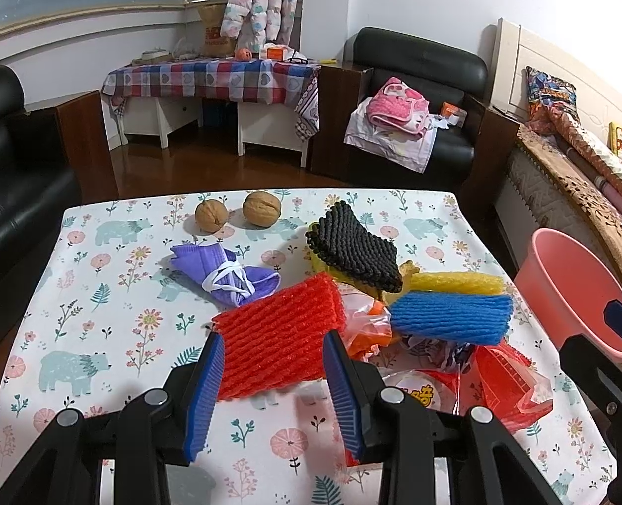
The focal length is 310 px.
Prompt: So is pixel (490, 266) further from the camera than 100 millimetres, would you say?
a) No
b) Yes
Response: b

Prompt: How far is pixel (414, 238) from me, looking through this camera?
a) 604 millimetres
b) 338 millimetres
Response: b

Prompt: Is pixel (92, 248) farther from the camera than pixel (402, 173), or is it the other way around?
a) pixel (92, 248)
b) pixel (402, 173)
Response: b

Prompt: How far is pixel (365, 394) from where the picture was taken?
a) 81 millimetres
b) 21 millimetres
c) 33 millimetres
d) 51 millimetres
Response: a

Prompt: Can you tell me which is farther away, pixel (32, 215) or pixel (496, 188)?
a) pixel (32, 215)
b) pixel (496, 188)
Response: b

Prompt: Could you tell me how far apart pixel (402, 173) and pixel (490, 266) really are?
a) 4790 millimetres
b) 516 millimetres
c) 1084 millimetres
d) 2279 millimetres
Response: c

